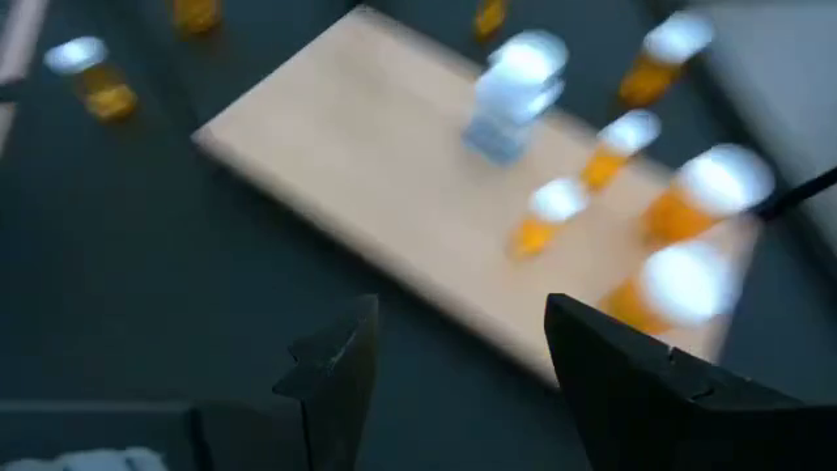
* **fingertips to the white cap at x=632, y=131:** right by 134 mm, up by 22 mm and forward by 202 mm
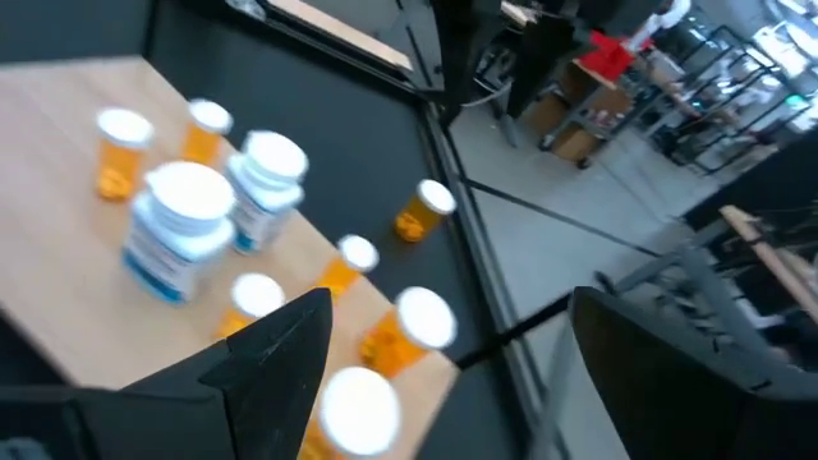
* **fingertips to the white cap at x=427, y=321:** left by 0 mm, down by 100 mm and forward by 147 mm
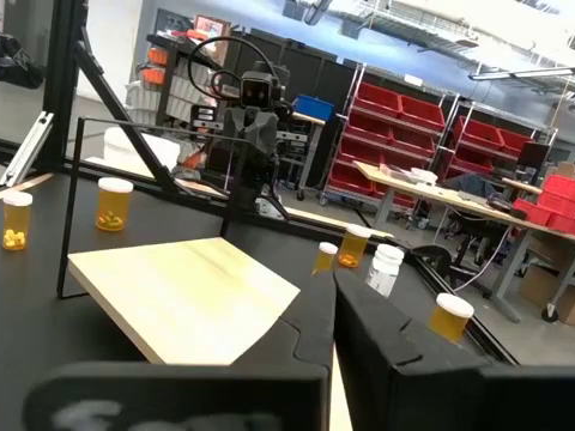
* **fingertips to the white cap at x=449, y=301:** right by 187 mm, down by 217 mm and forward by 328 mm
